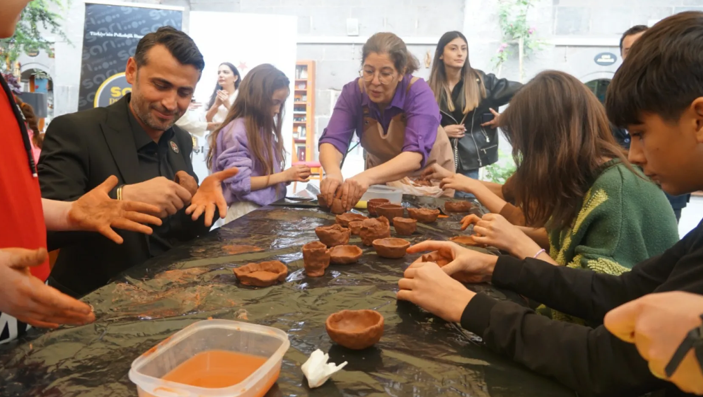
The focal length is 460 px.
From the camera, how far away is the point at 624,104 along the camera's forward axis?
121 centimetres

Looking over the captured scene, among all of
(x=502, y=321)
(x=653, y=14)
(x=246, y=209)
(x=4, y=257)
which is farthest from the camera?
(x=653, y=14)

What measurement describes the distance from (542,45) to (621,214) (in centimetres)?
556

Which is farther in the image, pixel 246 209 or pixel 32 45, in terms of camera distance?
pixel 32 45

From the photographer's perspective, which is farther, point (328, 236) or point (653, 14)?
point (653, 14)

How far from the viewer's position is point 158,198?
190cm

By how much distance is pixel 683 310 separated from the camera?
55cm

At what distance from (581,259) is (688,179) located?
2.24 ft

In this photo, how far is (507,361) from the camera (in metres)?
1.14

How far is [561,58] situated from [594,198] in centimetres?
561

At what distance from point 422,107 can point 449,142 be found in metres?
0.67

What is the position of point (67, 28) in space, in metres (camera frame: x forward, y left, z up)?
(7.11, 4.41, 2.64)

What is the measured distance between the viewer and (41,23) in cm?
731

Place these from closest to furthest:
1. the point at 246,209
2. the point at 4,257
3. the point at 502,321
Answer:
the point at 4,257 < the point at 502,321 < the point at 246,209

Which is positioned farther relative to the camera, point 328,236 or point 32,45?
point 32,45

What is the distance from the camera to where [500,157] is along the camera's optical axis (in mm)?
6998

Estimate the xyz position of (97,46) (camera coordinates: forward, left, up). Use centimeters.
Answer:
(539, 299, 179)

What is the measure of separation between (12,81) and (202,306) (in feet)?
14.6

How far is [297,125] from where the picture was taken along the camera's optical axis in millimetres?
7551

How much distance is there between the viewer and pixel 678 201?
13.5 ft

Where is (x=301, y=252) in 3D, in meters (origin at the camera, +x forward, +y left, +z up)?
(2.04, 0.22, -0.24)

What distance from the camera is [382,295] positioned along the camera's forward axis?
156cm

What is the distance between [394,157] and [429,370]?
2.36 meters
